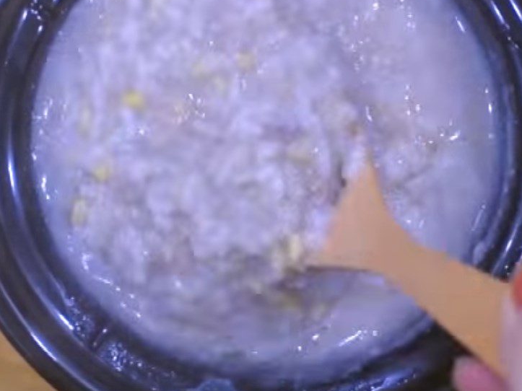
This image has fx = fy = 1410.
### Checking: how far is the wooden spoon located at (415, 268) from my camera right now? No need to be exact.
0.51 meters

